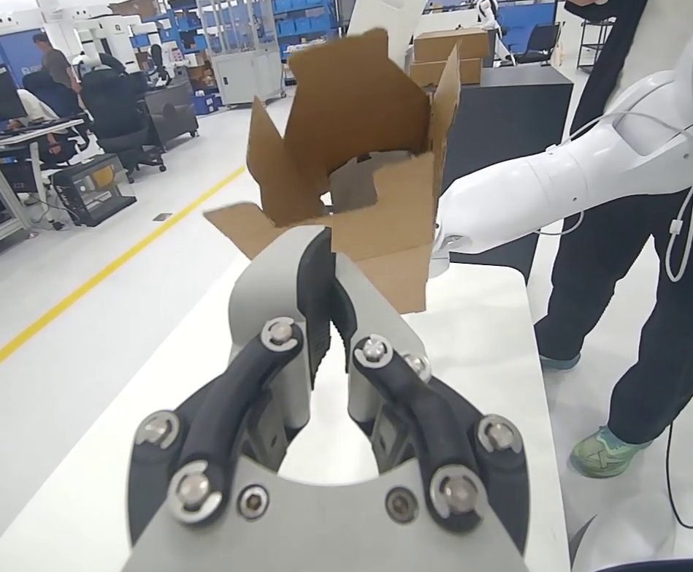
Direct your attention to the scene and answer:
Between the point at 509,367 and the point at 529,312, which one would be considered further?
the point at 529,312

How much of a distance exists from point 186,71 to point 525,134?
617.2 cm

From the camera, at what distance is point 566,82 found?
35.32 inches

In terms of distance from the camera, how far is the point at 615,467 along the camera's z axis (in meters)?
0.977

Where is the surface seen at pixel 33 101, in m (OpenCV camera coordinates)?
(-2.785, -1.628, 2.690)

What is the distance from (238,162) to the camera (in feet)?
11.017

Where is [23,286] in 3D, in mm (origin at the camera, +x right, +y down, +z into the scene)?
(-1985, 15, 1962)

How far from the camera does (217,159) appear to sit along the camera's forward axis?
353.6cm

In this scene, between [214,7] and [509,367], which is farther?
[214,7]

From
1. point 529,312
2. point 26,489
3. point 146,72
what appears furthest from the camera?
point 146,72

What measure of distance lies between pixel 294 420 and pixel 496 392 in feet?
1.446

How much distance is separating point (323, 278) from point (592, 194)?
1.380 feet

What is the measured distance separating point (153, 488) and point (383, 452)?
0.052 m

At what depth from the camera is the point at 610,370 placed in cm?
124.2

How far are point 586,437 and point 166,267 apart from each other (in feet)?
6.805

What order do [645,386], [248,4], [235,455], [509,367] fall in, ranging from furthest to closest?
[248,4] → [645,386] → [509,367] → [235,455]

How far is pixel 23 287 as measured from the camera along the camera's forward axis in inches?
76.75

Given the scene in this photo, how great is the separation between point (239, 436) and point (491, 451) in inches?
2.01

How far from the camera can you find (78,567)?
35.0 cm

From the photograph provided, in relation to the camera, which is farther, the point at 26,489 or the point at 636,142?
the point at 26,489

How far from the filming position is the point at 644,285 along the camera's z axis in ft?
5.091

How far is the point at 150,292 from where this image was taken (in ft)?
5.947

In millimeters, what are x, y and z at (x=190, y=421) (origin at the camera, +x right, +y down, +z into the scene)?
(-34, 30, 77)
